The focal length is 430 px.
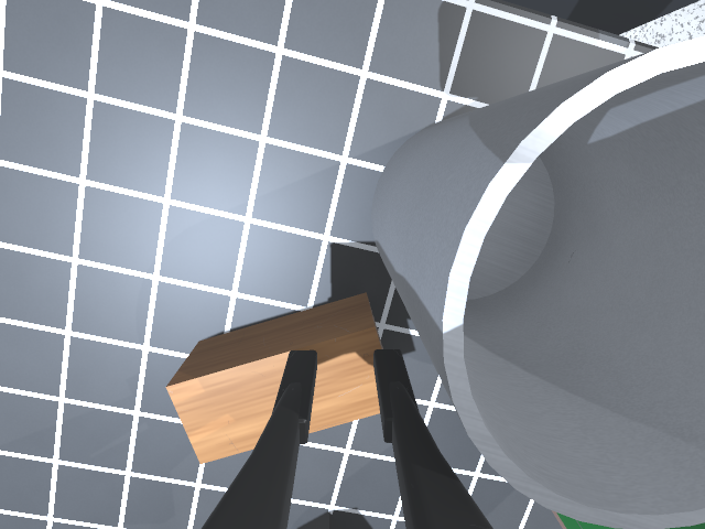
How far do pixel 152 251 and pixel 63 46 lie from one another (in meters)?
0.078

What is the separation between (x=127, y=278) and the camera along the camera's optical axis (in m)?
0.174

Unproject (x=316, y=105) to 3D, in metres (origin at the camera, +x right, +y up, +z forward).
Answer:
(-0.013, 0.060, 0.161)

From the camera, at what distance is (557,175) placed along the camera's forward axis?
0.161 m

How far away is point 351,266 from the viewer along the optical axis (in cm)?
17.7

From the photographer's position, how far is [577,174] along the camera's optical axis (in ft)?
0.483

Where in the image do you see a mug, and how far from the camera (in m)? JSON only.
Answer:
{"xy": [567, 283], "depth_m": 0.150}

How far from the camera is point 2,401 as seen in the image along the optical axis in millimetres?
185

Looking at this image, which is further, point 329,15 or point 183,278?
point 183,278

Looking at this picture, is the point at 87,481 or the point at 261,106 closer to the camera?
the point at 261,106

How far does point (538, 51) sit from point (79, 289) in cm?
20.2

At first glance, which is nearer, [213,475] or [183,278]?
[183,278]

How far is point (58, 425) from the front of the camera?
0.189 m

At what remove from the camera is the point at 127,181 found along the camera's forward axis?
0.540 ft

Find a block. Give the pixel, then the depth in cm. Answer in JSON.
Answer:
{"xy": [251, 370], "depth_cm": 14.6}

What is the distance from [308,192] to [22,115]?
4.26 inches

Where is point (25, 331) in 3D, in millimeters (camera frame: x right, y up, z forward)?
(-135, -28, 177)

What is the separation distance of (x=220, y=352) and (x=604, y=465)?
4.99 inches

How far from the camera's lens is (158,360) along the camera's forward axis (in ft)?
0.601
